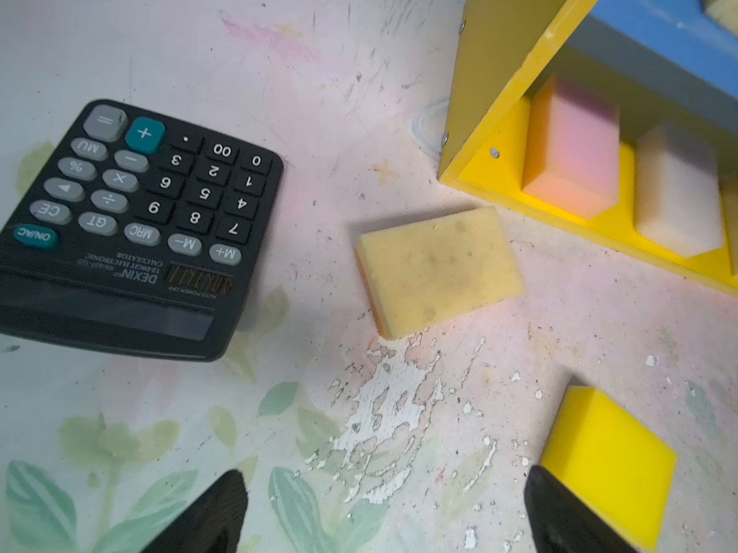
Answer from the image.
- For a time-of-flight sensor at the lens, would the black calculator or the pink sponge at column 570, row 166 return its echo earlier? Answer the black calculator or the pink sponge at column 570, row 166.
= the black calculator
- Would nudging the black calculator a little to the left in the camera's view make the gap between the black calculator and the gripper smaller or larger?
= larger
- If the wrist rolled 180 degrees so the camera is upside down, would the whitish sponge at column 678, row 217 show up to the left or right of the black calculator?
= left
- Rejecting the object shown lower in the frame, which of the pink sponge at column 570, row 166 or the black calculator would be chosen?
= the pink sponge
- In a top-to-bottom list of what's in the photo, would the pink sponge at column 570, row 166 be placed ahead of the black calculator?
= yes
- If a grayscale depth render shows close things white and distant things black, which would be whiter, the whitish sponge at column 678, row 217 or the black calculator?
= the black calculator
